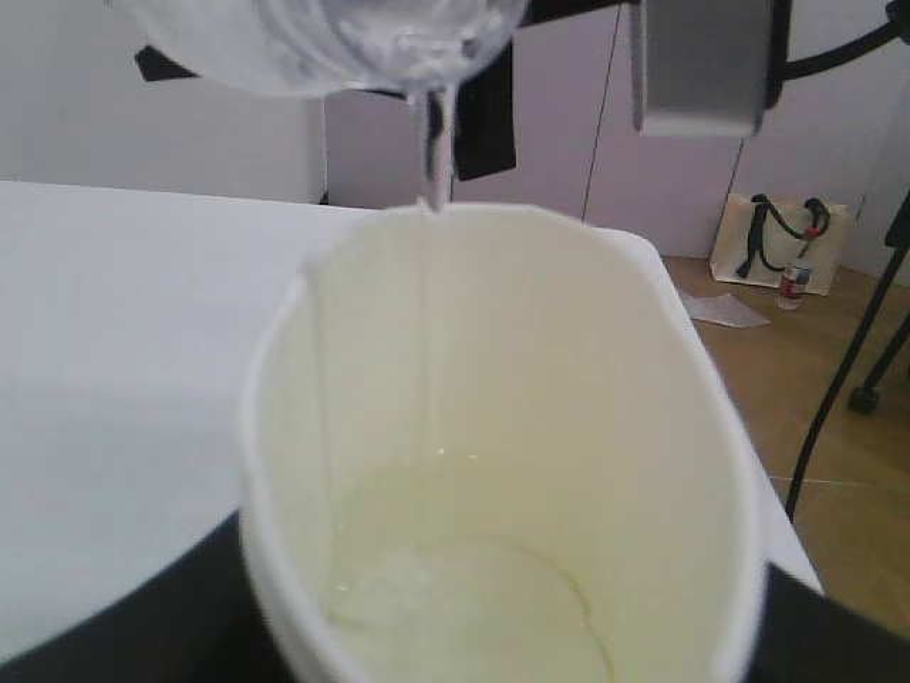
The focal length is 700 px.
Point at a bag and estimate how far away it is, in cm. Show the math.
Location: (762, 234)
Endpoints: (719, 233), (841, 249)
Size in pixels = √((841 - 719)² + (249 - 233)²) = 123 px
Physical size ≈ 33.5 cm
Depth = focal length · physical size / size in pixels = 700 · 33.5 / 123 = 190.7 cm
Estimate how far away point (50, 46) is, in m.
0.736
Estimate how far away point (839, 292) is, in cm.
200.8
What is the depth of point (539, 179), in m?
1.948
